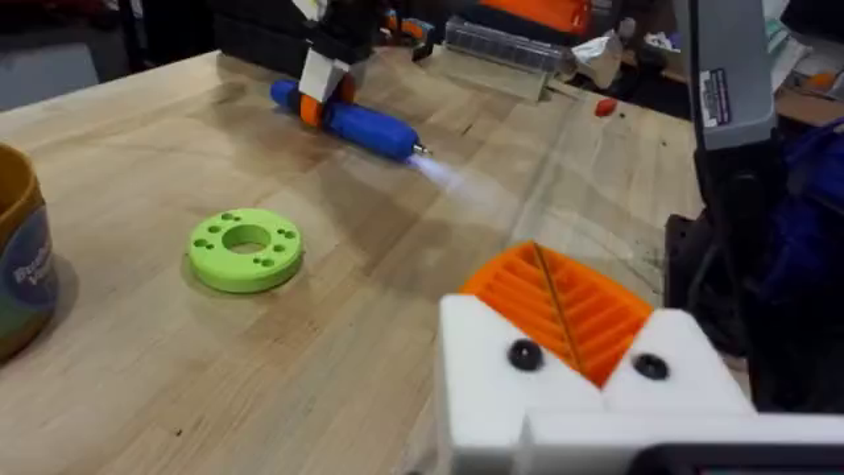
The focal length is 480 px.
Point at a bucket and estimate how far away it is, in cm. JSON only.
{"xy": [20, 251], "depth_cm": 26.9}
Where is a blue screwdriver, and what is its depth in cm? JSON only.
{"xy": [356, 122], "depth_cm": 56.0}
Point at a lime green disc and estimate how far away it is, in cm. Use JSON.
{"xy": [244, 248], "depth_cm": 40.7}
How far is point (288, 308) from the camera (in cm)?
36.7
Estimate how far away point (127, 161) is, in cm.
48.5
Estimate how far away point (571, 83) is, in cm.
93.5
